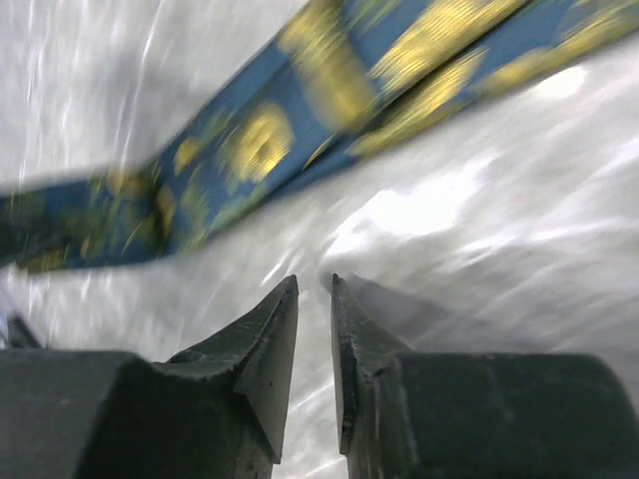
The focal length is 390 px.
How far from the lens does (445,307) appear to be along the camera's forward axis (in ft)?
0.419

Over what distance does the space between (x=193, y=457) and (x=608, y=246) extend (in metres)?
0.103

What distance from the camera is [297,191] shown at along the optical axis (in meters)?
0.153

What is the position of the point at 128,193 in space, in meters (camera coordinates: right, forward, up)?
(-0.097, 0.190, 0.022)

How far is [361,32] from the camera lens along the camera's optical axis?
0.114m

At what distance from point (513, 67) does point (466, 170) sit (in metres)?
0.029

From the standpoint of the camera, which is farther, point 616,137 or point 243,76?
point 243,76

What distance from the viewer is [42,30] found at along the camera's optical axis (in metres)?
0.268

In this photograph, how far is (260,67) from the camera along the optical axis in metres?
0.142

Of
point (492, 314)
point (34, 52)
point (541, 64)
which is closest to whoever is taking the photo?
point (541, 64)

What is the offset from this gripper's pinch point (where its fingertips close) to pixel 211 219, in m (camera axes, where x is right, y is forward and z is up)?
(-0.045, 0.021, 0.027)

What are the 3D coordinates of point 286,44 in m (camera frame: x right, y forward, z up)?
(-0.014, 0.129, 0.064)

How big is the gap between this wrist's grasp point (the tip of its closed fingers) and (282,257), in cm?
2.7

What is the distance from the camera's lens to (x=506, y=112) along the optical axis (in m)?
0.105

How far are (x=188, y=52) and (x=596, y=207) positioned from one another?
0.570ft

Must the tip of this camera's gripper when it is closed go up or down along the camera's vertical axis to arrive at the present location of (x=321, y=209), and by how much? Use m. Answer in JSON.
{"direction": "up", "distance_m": 0.029}

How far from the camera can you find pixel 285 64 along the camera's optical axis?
0.129m

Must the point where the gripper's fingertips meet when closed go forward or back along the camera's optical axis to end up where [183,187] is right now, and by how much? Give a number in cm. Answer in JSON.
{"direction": "forward", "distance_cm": 3.2}

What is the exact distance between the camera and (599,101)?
0.093 metres

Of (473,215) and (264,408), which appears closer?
(264,408)

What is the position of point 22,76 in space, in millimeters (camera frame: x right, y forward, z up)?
(-241, 307, 127)

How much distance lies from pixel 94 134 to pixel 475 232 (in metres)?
0.248

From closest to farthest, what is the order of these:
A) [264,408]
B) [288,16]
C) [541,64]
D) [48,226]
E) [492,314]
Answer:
[264,408]
[541,64]
[492,314]
[288,16]
[48,226]

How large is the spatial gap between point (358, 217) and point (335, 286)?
0.089 feet

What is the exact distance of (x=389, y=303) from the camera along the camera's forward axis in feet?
0.462

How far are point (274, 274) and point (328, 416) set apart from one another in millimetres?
67
